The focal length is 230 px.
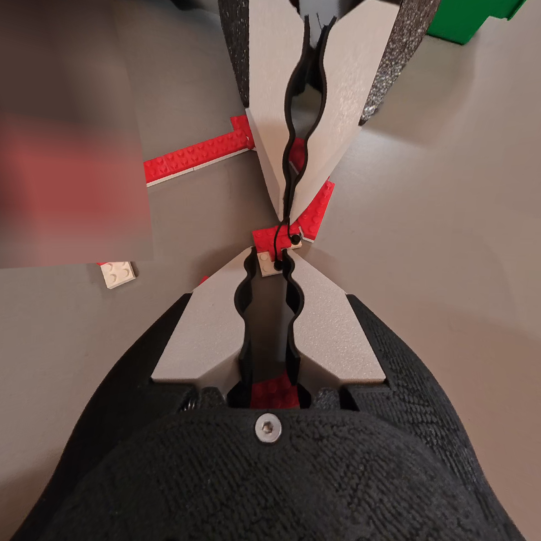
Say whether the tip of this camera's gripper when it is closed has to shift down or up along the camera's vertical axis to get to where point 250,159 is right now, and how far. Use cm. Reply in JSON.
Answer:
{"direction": "up", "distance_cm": 7.5}

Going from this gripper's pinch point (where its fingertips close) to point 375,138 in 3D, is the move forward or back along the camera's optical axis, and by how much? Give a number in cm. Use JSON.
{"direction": "forward", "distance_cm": 4.3}

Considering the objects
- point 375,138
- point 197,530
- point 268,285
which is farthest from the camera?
point 375,138

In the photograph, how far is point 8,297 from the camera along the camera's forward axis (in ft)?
0.459

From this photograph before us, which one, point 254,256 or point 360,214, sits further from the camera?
point 360,214

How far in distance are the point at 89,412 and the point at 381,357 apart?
0.081 meters

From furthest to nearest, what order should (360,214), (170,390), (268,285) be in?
(360,214), (268,285), (170,390)

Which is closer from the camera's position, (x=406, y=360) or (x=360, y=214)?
(x=406, y=360)

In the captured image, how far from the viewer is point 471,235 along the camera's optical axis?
17.4 centimetres

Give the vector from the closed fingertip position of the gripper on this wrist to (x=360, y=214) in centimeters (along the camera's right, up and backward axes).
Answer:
(6.9, 2.9, -2.0)

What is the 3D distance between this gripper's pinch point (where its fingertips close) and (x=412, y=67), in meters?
0.247

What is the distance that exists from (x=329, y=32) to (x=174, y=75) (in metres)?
0.169

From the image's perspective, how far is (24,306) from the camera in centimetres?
13.9

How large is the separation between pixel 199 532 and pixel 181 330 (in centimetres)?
5.1

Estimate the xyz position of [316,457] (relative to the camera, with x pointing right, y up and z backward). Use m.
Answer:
(0.009, -0.038, -0.046)

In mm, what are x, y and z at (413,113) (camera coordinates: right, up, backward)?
(131, 144, -208)

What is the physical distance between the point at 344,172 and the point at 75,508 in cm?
21.1

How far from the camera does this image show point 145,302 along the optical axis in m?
0.144

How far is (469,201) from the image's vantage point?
0.184 m

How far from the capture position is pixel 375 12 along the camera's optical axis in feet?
0.301

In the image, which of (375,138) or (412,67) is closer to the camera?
(375,138)

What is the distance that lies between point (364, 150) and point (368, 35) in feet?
0.342

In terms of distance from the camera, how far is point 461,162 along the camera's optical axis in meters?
0.195

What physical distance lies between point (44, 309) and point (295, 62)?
7.66 inches

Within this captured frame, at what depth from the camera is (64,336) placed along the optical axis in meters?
0.136

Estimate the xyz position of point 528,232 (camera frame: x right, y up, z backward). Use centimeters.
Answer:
(20.3, 3.0, -17.8)

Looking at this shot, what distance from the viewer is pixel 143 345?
7.4cm
